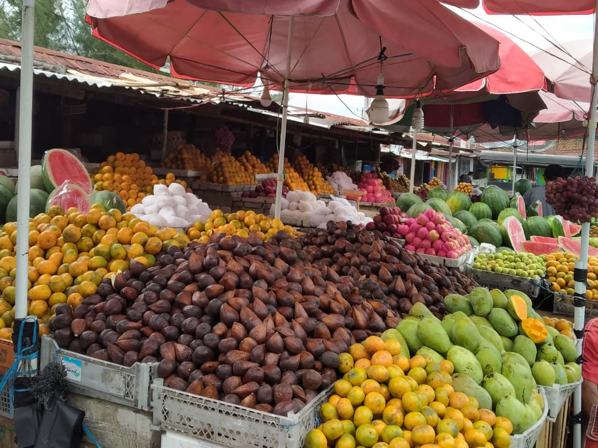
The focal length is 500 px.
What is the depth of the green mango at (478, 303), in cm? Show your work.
Endpoints: (479, 286), (480, 316)
Actual span ≈ 18.5 cm
Span in the image = √((480 - 479)² + (316 - 286)²) = 30 px
Depth = focal length × actual span / span in the image = 500 × 18.5 / 30 = 308.3 cm
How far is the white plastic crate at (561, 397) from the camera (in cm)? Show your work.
Endpoints: (540, 389), (581, 381)
Actual span ≈ 22.9 cm
Span in the image = √((581 - 540)² + (389 - 381)²) = 42 px
Depth = focal length × actual span / span in the image = 500 × 22.9 / 42 = 272.6 cm
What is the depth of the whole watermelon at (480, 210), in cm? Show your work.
Endpoints: (469, 210), (491, 210)
Actual span ≈ 35.2 cm
Span in the image = 491 - 469 = 22 px
Depth = focal length × actual span / span in the image = 500 × 35.2 / 22 = 800.0 cm
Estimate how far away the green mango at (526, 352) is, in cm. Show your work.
Endpoints: (514, 339), (536, 358)
Actual span ≈ 16.6 cm
Span in the image = √((536 - 514)² + (358 - 339)²) = 29 px
Depth = focal length × actual span / span in the image = 500 × 16.6 / 29 = 286.2 cm
